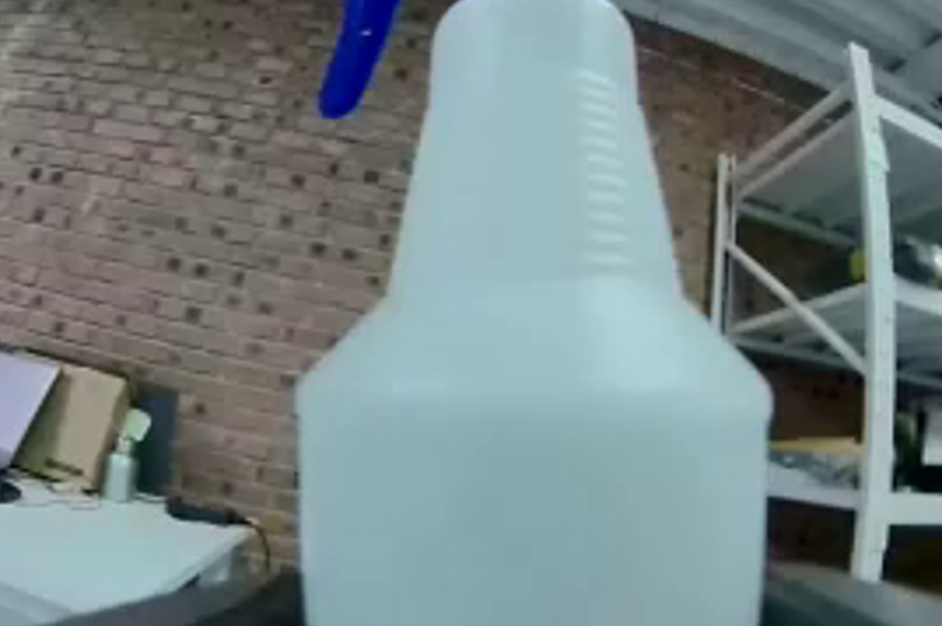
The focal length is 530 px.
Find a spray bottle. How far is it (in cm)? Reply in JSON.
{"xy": [530, 442], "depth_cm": 5.5}
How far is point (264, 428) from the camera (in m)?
1.213
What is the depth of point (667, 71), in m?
1.687
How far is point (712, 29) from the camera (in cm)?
176.6
